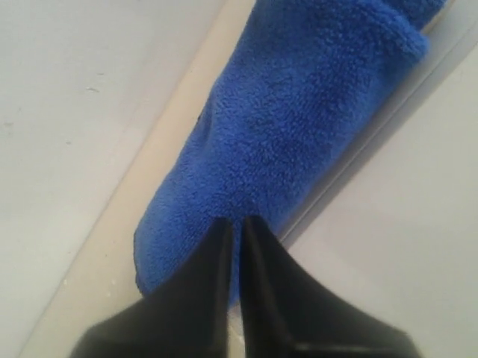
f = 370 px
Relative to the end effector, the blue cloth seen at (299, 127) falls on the right.
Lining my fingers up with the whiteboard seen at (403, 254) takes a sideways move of 0.06 meters to the right.
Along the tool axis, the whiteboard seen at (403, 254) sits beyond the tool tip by 0.01 meters.
